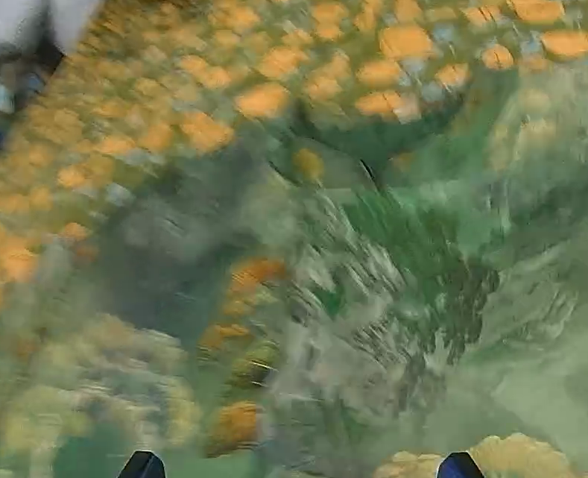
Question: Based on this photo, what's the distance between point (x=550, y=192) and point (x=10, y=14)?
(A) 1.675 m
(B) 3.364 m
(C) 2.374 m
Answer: (C)

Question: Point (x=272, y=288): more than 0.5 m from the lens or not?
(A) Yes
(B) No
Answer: (B)

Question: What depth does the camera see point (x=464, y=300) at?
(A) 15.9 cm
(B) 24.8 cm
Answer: (A)

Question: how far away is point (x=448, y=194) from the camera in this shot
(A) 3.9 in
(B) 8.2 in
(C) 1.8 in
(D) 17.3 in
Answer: (B)

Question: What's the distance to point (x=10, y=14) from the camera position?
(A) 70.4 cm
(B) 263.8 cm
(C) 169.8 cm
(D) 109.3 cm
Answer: (C)

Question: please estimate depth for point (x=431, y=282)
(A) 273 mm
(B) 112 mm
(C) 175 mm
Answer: (C)

